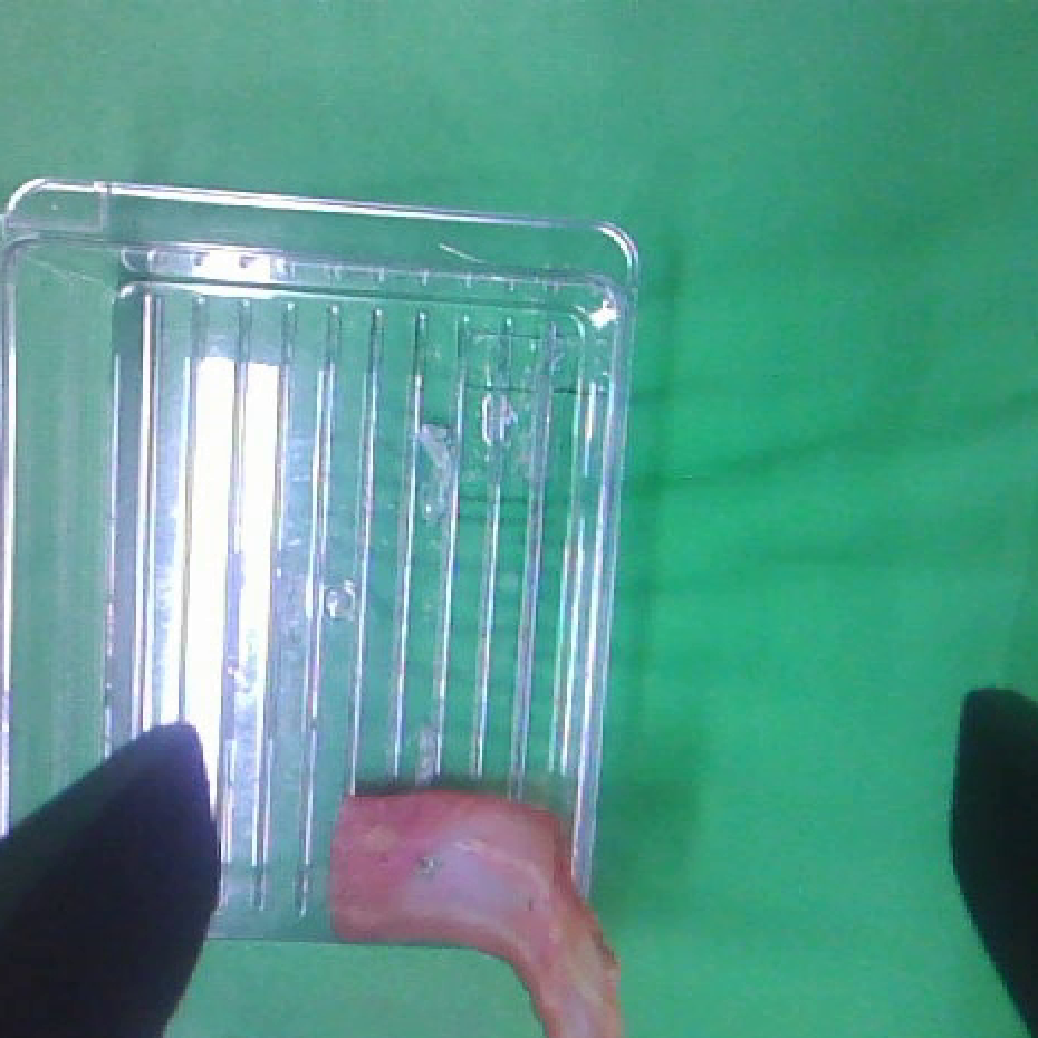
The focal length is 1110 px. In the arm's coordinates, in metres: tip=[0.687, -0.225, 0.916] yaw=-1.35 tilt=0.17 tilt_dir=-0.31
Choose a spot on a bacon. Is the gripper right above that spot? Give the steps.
Bacon: pixel (436, 865)
Spot straight below the gripper: (496, 467)
Gap right in the picture ≈ -0.016 m
Gap up in the picture ≈ -0.104 m
Picture right, in the arm's axes = (cos(yaw), sin(yaw)) = (cos(-1.35), sin(-1.35)) = (0.219, -0.976)
Picture up, in the arm's axes = (-sin(yaw), cos(yaw)) = (0.976, 0.219)
Move = gap right × picture right + gap up × picture up = -0.016 × (0.219, -0.976) + (-0.104) × (0.976, 0.219) = (-0.105, -0.007) m
Goal = tip + move = (0.687, -0.225) + (-0.105, -0.007) = (0.582, -0.232) m
Length of the move = √((-0.105)² + (-0.007)²) = 0.105 m
Lined up (within 0.02 m)? 0.105 ≥ 0.02, so no
